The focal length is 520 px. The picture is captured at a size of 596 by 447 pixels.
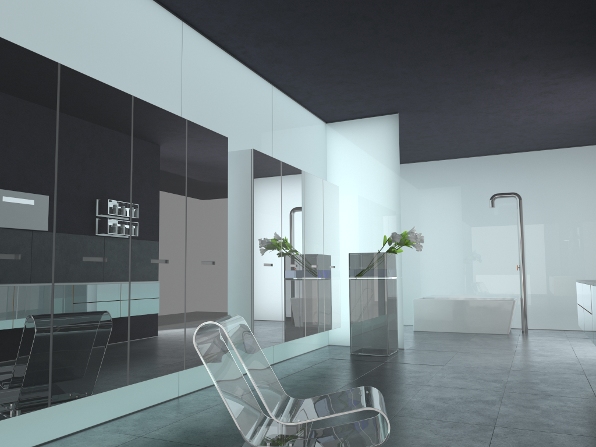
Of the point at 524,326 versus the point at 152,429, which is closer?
the point at 152,429

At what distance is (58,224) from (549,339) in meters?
8.64

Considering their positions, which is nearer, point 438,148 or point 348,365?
point 348,365

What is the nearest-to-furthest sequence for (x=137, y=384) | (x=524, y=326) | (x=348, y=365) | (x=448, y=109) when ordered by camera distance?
1. (x=137, y=384)
2. (x=348, y=365)
3. (x=448, y=109)
4. (x=524, y=326)

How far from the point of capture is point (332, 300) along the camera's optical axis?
25.3 feet

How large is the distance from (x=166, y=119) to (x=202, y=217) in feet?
3.12

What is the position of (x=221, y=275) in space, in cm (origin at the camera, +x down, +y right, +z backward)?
(39, -75, -504)

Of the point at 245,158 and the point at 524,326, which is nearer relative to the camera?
the point at 245,158

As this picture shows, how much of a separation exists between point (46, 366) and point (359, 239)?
233 inches

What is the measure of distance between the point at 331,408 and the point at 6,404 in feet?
6.40

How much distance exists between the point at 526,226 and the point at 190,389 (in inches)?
334

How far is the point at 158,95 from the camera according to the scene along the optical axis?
490cm

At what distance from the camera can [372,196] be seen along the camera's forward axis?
8.46 m

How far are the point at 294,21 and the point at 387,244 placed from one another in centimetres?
407

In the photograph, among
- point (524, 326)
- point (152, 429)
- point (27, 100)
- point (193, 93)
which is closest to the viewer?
point (27, 100)

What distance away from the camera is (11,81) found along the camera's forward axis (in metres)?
3.07

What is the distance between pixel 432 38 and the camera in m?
5.74

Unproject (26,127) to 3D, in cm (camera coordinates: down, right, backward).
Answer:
(-65, -166, -315)

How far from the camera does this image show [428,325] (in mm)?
10538

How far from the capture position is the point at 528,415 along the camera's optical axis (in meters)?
4.24

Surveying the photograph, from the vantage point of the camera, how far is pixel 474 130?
943cm

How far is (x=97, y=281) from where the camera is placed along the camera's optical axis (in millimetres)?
3612

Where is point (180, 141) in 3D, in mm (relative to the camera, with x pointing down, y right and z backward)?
(-818, -1031, -4536)
